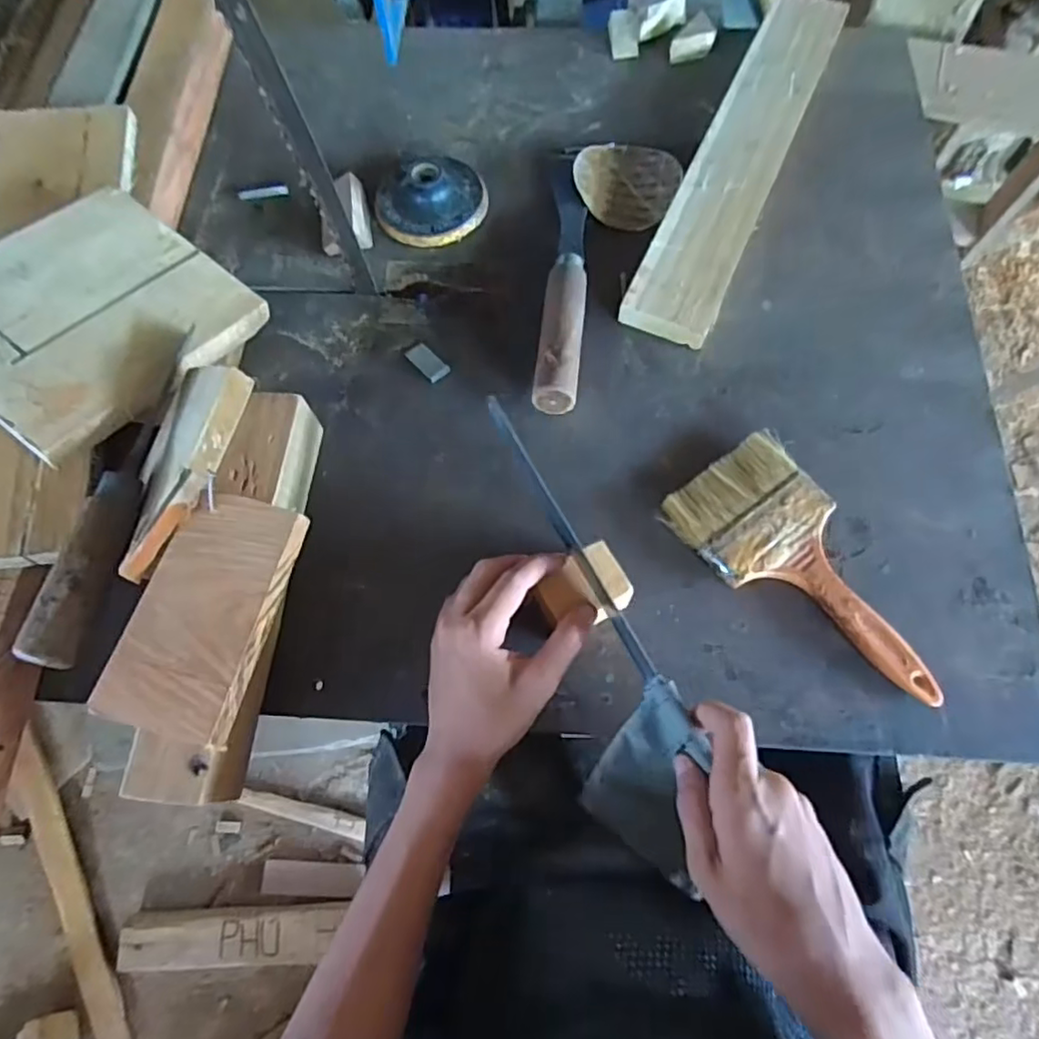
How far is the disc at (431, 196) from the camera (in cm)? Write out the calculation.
Opposite edges: (374, 203), (489, 203)
Real size: about 9.4 cm
Size in the image = 489 - 374 = 115 px
Focal length: about 620 px
Distance from the camera = focal length * real size / size in the image = 620 * 9.4 / 115 = 50.7 cm
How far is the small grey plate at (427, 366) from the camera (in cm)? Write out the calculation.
Opposite edges: (410, 347), (444, 378)
Real size: about 3.4 cm
Size in the image = sqrt((444 - 410)^2 + (378 - 347)^2) = 46 px
Distance from the camera = focal length * real size / size in the image = 620 * 3.4 / 46 = 45.8 cm
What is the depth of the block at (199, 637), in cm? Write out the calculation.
Opposite edges: (247, 498), (153, 734)
Real size: about 14.2 cm
Size in the image = sqrt((247 - 153)^2 + (734 - 498)^2) = 254 px
Distance from the camera = focal length * real size / size in the image = 620 * 14.2 / 254 = 34.7 cm
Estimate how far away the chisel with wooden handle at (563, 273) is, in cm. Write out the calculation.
Opposite edges: (571, 157), (547, 415)
Real size: about 19.9 cm
Size in the image = sqrt((571 - 547)^2 + (415 - 157)^2) = 259 px
Distance from the camera = focal length * real size / size in the image = 620 * 19.9 / 259 = 47.6 cm
